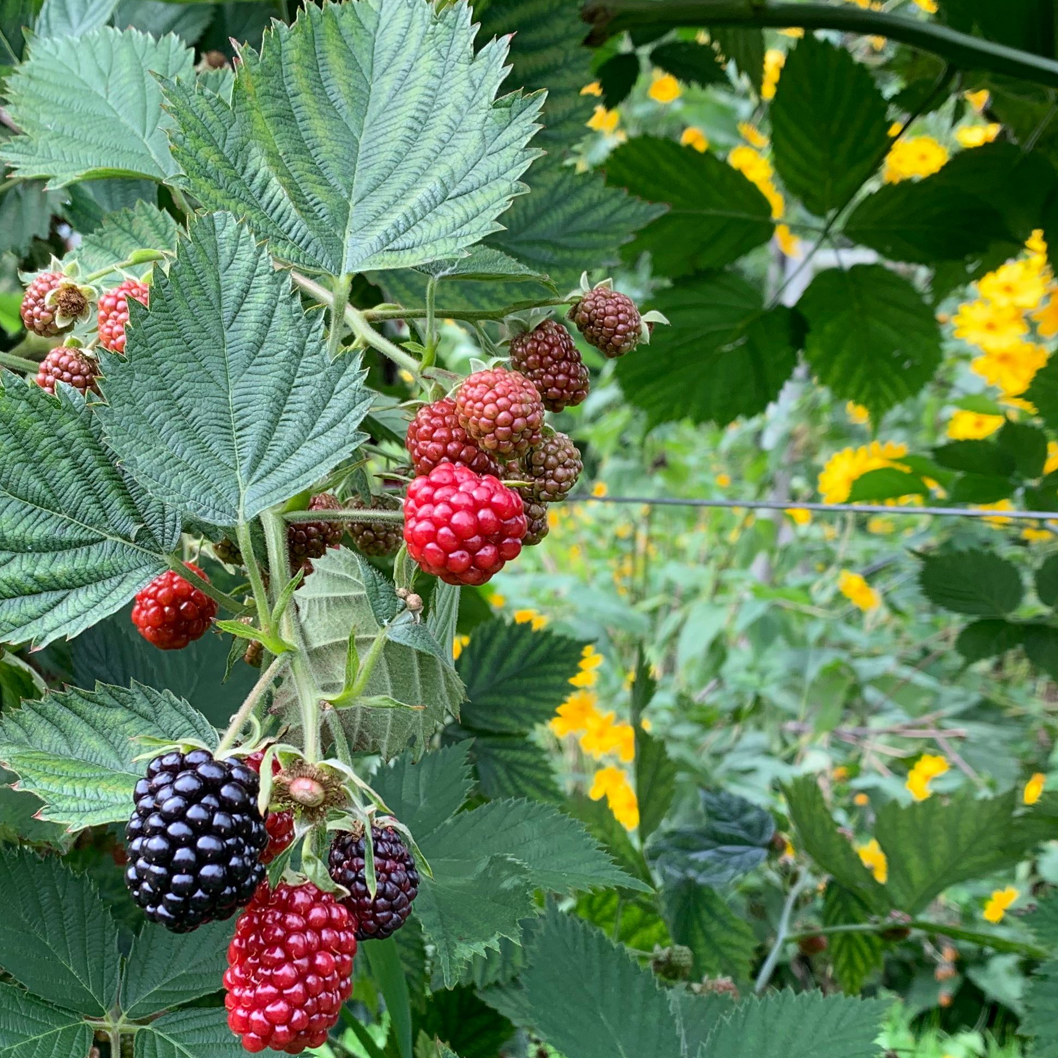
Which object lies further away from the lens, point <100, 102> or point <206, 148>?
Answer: point <100, 102>
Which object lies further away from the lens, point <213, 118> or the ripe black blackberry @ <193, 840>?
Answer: point <213, 118>
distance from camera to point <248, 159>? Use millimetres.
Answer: roughly 287 millimeters
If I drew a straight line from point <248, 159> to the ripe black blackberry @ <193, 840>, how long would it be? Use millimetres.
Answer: roughly 115 millimeters
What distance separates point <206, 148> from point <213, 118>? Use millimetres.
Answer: roughly 5 millimeters
